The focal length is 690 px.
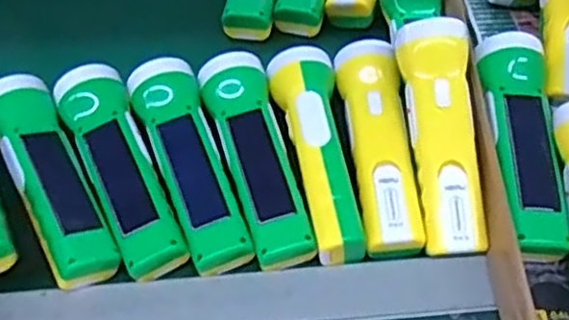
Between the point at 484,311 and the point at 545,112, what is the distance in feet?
0.491

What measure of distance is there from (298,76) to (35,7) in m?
0.358

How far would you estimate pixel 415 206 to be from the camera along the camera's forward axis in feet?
1.571

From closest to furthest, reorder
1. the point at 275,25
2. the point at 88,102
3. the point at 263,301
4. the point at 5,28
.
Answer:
the point at 263,301 → the point at 88,102 → the point at 275,25 → the point at 5,28

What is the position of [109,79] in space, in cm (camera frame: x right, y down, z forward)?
(-13.4, -6.2, 52.9)

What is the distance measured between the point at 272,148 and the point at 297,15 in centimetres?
15.2

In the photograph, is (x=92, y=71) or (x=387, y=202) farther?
(x=92, y=71)

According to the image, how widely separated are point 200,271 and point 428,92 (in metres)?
0.203

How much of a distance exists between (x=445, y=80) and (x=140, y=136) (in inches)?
8.90

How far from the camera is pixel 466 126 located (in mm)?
481

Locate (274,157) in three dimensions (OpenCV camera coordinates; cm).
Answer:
(-0.7, -0.2, 49.7)

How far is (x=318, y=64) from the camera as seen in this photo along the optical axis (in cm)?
52.7

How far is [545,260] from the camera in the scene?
1.524 ft

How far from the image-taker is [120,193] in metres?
0.486

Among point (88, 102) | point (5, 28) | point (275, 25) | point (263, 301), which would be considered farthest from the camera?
point (5, 28)

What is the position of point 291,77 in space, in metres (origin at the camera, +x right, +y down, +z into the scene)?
(0.006, -0.063, 0.526)

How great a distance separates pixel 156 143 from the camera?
50.8 centimetres

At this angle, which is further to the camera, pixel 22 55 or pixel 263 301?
pixel 22 55

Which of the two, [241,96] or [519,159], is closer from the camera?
[519,159]

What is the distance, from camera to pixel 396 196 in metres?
0.482

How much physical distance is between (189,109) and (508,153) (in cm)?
23.3

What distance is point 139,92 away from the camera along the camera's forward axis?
20.82 inches

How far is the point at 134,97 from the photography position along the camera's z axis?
0.527 meters
